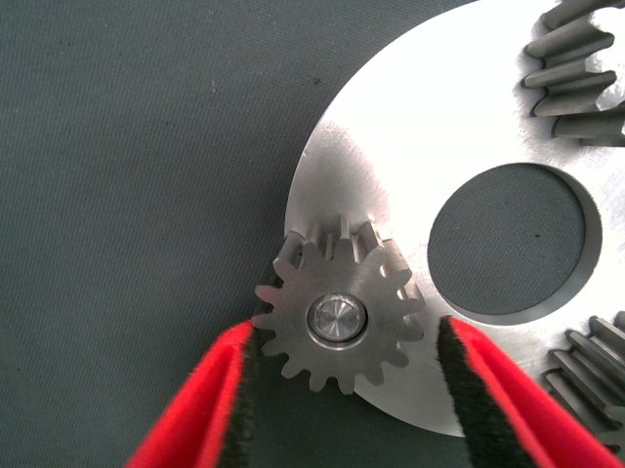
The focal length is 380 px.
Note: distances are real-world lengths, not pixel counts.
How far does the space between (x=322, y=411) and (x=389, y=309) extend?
0.232 feet

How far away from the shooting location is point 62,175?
120 mm

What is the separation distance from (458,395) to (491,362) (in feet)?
0.042

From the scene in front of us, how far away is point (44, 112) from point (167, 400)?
4.19 inches

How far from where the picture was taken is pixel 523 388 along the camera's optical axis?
0.067 metres

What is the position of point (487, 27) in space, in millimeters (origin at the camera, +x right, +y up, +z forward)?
(45, 55, 96)

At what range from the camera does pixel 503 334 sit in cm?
12.0

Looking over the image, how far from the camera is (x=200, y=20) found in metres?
0.107

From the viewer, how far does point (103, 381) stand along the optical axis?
139 mm

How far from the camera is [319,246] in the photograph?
96mm

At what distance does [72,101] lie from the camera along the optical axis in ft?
0.374

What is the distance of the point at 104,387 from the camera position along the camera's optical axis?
13.9cm

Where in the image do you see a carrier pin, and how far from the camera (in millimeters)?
(334,319), 90 millimeters

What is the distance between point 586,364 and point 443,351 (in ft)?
0.170

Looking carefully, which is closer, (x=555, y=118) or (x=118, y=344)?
(x=555, y=118)

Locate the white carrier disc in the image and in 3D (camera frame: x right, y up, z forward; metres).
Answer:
(410,166), at (0.027, 0.021, 0.107)

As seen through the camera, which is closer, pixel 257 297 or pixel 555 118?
pixel 555 118

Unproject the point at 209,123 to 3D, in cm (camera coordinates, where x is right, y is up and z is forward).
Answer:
(-3.2, 3.5, 11.3)

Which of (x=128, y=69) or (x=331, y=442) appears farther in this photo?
(x=331, y=442)
